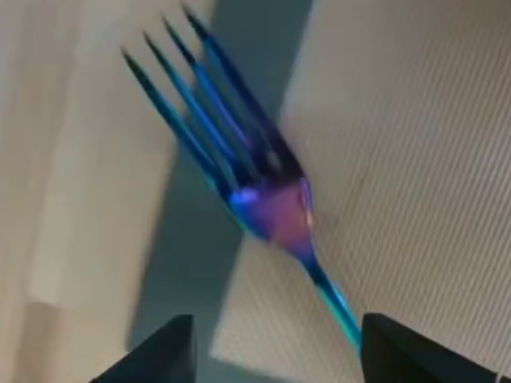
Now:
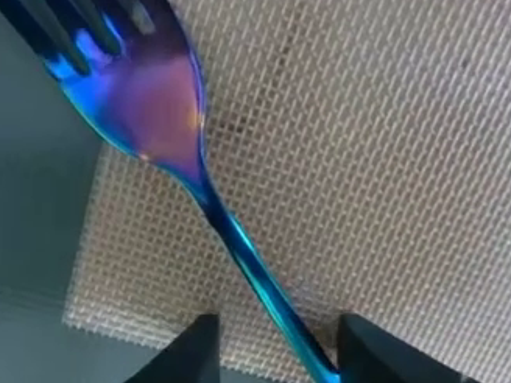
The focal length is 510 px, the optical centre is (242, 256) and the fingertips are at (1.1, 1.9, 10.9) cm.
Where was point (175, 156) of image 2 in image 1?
[293, 240]
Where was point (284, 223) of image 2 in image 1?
[365, 286]
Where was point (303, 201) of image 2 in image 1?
[378, 272]
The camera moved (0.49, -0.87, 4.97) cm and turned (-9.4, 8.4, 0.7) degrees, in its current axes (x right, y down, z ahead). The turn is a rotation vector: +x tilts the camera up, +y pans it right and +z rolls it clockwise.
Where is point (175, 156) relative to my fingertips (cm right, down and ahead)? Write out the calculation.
Match in image 1: (293, 240)
Lens distortion: small
With the camera's turn undone = (293, 240) rotated by (9.4, -8.4, -0.7) degrees = (217, 155)
Disparity in x = 217 - 175 = 42 px
Pixels from centre = 217 - 242 = -25 px
Depth = (focal length * move right - pixels from centre * move ahead) / disparity = (510 * 0.49 - (-25) * 4.97) / 42 = (249.9 - (-124.25)) / 42 = 374.15 / 42 = 8.9 cm
Right of the camera = (x - centre x) * depth / focal length = (175 - 242) * 8.9 / 510 = -1.2 cm
Down from the camera = (y - centre y) * depth / focal length = (156 - 256) * 8.9 / 510 = -1.7 cm
Offset = (right, down, depth) - fingertips = (-1.2, -1.7, 8.9) - (1.1, 1.9, 10.9) = (-2.3, -3.6, -2.0) cm
Would closing now pinch that exact spot? no
